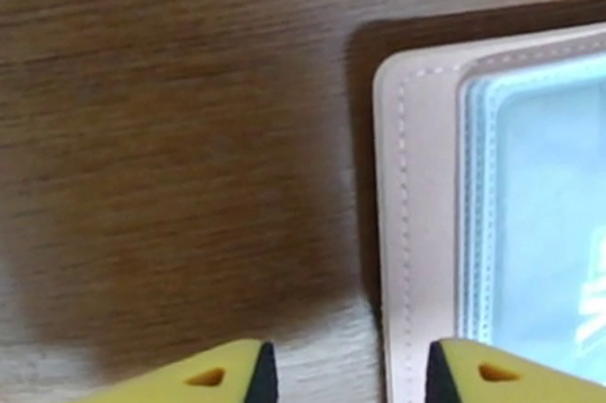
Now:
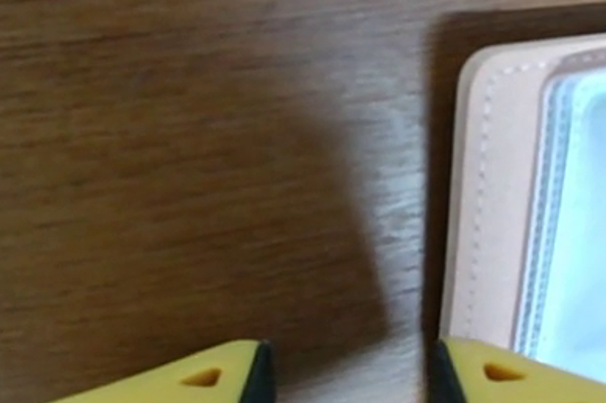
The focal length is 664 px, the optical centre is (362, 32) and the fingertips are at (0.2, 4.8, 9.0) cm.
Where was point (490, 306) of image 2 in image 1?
[428, 293]
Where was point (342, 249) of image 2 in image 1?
[281, 237]
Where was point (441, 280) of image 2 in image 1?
[377, 267]
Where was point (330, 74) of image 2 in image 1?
[254, 81]
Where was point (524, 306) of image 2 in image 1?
[462, 295]
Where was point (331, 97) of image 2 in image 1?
[256, 102]
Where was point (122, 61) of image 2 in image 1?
[74, 76]
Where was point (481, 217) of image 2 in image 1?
[408, 210]
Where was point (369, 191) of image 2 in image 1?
[301, 185]
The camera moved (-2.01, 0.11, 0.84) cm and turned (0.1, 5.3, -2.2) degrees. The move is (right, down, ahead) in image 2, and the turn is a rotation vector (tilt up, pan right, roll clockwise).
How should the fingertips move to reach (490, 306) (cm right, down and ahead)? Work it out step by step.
Match in image 1: (428, 293)
Lens distortion: small
Corrected for the turn = (428, 293) rotated by (-0.1, -5.3, 2.2) degrees = (356, 294)
Shift in x = 356 − 490 = -134 px
Pixels from centre = 356 − 362 = -6 px
Depth = (focal length × move right − pixels from centre × move ahead) ÷ shift = (664 × (-2.01) − (-6) × 0.84) ÷ (-134) = (-1334.64 − (-5.04)) ÷ (-134) = -1329.6 ÷ (-134) = 9.9 cm
Right of the camera ≈ 2.1 cm
Down from the camera ≈ 4.4 cm
From the fingertips = (right, down, depth) − fingertips = (2.1, 4.4, 9.9) − (0.2, 4.8, 9.0) = (1.9, -0.4, 0.9) cm
If I closed now, would that point be between the fingertips? maybe
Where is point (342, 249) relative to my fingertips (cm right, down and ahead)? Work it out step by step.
Match in image 1: (281, 237)
Lens distortion: small
Corrected for the turn = (281, 237) rotated by (-0.1, -5.3, 2.2) degrees = (210, 237)
Shift in x = 210 − 342 = -132 px
Pixels from centre = 210 − 362 = -152 px
Depth = (focal length × move right − pixels from centre × move ahead) ÷ shift = (664 × (-2.01) − (-152) × 0.84) ÷ (-132) = (-1334.64 − (-127.68)) ÷ (-132) = -1206.96 ÷ (-132) = 9.1 cm
Right of the camera = (x − centre x) × depth ÷ focal length = (342 − 362) × 9.1 ÷ 664 = -0.3 cm
Down from the camera = (y − centre y) × depth ÷ focal length = (249 − 32) × 9.1 ÷ 664 = 3.0 cm
From the fingertips = (right, down, depth) − fingertips = (-0.3, 3.0, 9.1) − (0.2, 4.8, 9.0) = (-0.5, -1.8, 0.1) cm
If I closed now, would that point be between the fingertips? maybe
